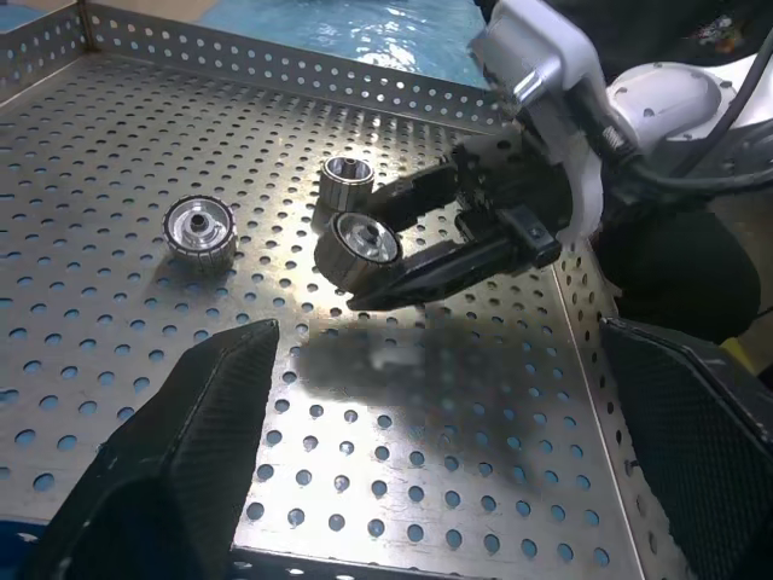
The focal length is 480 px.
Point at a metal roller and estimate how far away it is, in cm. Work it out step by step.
Location: (358, 247)
Edge pixels: (318, 269), (383, 225)
Size in pixels = √((383 − 318)² + (269 − 225)²) = 78 px
Real size ≈ 3.9 cm
Depth = focal length × real size / size in pixels = 480 × 3.9 / 78 = 24.0 cm
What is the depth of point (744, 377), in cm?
7.0
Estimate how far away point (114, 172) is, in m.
0.308
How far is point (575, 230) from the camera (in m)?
0.219
